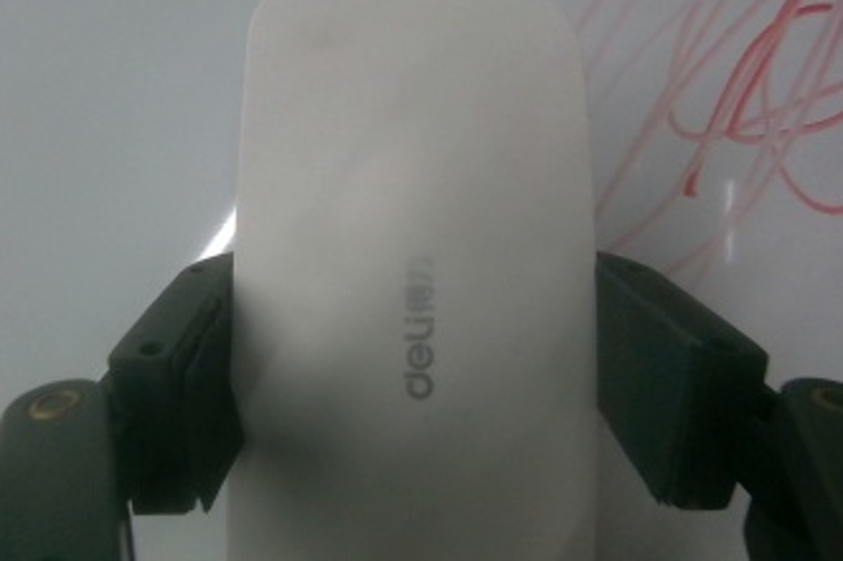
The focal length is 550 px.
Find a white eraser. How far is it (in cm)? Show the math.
Pixel: (412, 382)
Endpoints: (234, 266), (590, 266)
Apparent size = 590 − 234 = 356 px
Physical size ≈ 5.9 cm
Distance from the camera = focal length × physical size ÷ apparent size = 550 × 5.9 ÷ 356 = 9.1 cm
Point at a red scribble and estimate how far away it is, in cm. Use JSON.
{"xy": [763, 120], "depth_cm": 12.9}
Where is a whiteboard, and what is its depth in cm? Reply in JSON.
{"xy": [31, 72], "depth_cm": 12.6}
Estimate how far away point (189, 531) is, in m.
0.093
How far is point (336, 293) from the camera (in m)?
0.089
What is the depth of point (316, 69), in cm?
9.5
